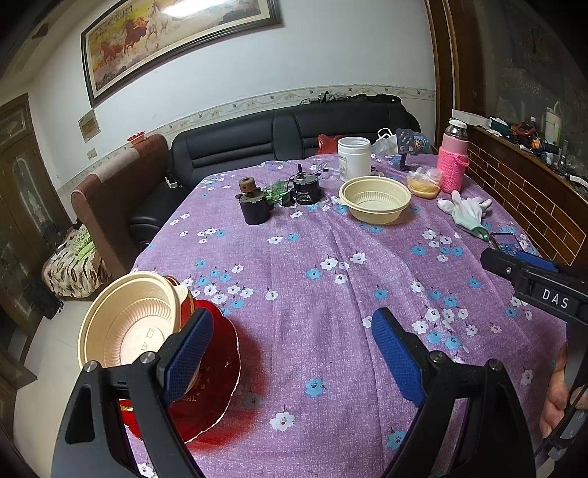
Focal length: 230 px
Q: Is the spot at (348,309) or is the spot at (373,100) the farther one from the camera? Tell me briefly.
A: the spot at (373,100)
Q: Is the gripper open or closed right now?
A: The grippers in view are open, with their fingers spread apart.
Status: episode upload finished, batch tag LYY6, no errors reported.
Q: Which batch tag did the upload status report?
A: The status reported batch tag LYY6.
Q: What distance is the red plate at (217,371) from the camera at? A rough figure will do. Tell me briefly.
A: The red plate at (217,371) sits about 20 cm away.
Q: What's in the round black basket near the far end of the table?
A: The round basket near the far end is cream-colored, not black, and it looks empty.
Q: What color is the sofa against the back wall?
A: The sofa against the back wall is black.
